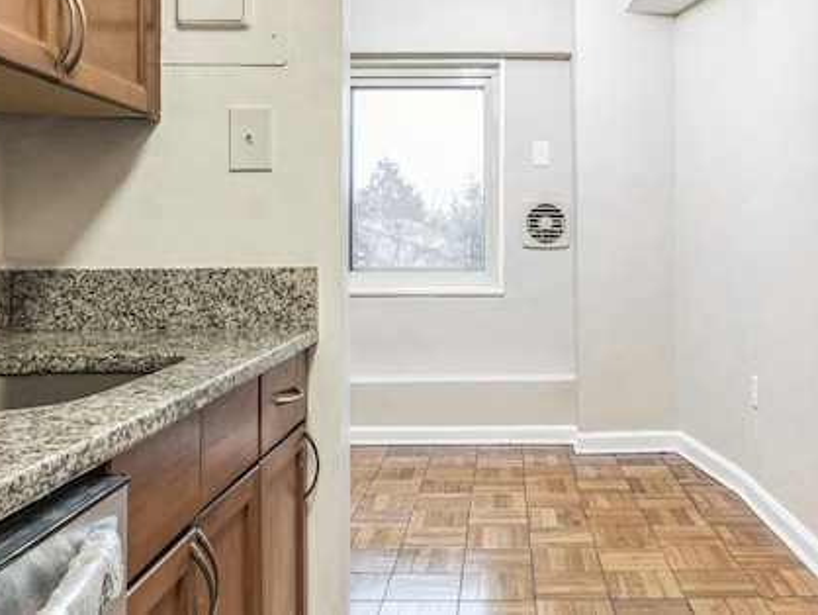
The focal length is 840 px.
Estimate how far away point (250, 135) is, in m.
1.710
